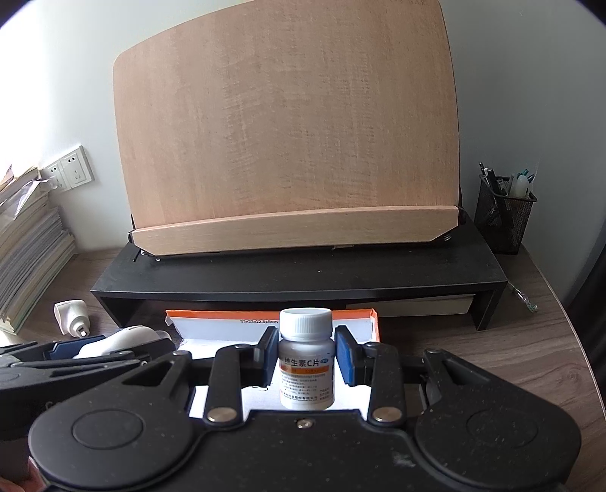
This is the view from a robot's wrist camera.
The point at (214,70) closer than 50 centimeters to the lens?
Yes.
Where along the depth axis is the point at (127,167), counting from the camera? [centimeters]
Approximately 28.7 centimeters.
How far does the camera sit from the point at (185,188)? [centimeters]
Approximately 29.0 centimeters.
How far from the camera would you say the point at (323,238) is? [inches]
Approximately 11.1 inches.
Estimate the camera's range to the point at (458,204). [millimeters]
Approximately 256 millimeters.
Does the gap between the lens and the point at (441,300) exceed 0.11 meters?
Yes.
